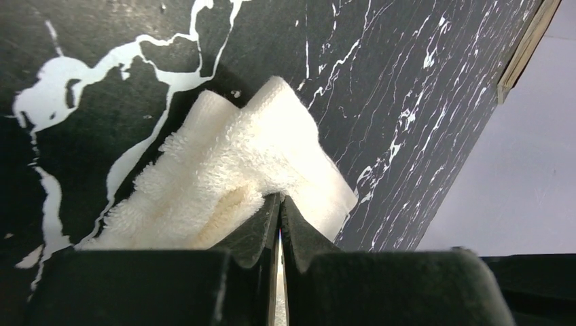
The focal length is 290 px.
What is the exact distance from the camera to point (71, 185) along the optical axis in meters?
0.084

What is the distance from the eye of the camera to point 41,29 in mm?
66

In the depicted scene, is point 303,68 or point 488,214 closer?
point 303,68

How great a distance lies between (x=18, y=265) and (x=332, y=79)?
145 millimetres

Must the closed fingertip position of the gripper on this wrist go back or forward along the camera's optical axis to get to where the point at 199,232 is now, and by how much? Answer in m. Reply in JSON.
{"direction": "back", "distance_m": 0.039}

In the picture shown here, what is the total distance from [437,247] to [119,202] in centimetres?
75.6

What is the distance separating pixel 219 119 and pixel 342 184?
104mm

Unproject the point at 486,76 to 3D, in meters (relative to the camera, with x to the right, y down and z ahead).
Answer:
(0.308, -0.136, 0.440)

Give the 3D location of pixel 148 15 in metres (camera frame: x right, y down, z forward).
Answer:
(-0.037, -0.041, 0.080)

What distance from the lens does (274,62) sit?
0.394ft

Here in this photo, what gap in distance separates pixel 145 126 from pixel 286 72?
0.212ft

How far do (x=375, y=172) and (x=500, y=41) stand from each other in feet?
1.060

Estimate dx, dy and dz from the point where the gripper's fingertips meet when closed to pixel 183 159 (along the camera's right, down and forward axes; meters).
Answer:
(-0.033, -0.021, -0.046)

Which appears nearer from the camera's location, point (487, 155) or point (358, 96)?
point (358, 96)

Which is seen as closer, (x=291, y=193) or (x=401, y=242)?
(x=291, y=193)

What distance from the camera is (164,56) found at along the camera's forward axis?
88 mm

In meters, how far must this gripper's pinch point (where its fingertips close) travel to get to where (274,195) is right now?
0.017

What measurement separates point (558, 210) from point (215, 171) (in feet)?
2.564

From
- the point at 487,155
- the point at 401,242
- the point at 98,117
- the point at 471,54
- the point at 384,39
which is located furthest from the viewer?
the point at 487,155

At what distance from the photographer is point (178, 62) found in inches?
3.60

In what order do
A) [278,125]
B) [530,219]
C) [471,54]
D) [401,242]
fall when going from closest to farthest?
1. [278,125]
2. [471,54]
3. [401,242]
4. [530,219]

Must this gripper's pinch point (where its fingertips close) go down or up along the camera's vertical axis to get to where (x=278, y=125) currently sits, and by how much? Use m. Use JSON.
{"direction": "up", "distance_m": 0.035}

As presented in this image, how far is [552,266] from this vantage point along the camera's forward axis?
144 millimetres

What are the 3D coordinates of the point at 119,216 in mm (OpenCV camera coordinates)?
(-55, 17, 98)

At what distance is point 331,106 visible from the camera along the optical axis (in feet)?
0.542

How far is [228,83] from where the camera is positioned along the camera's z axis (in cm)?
10.8

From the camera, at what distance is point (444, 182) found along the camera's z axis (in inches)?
22.68
